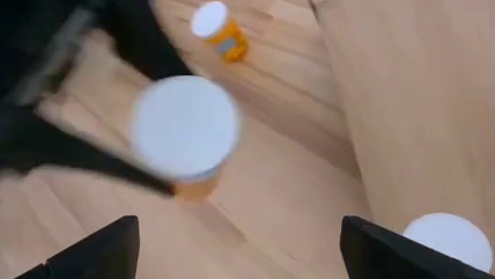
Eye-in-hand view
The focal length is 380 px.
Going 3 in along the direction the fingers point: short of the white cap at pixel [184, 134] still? No.
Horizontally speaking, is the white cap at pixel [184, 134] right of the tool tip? No.
